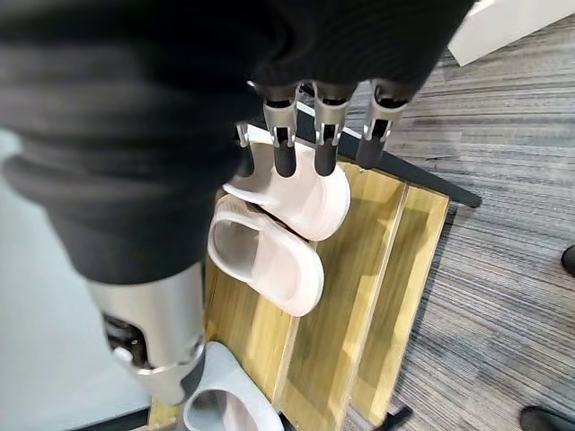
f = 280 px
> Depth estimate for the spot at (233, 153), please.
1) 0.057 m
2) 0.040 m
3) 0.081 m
1) 0.057 m
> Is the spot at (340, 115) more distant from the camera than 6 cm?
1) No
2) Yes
2) Yes
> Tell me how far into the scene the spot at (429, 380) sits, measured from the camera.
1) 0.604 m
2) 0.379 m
1) 0.604 m
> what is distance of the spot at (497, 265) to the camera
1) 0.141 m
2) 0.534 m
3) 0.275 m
2) 0.534 m
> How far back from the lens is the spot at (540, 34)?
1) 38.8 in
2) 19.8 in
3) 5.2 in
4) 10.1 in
2) 19.8 in
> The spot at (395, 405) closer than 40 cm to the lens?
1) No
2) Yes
1) No
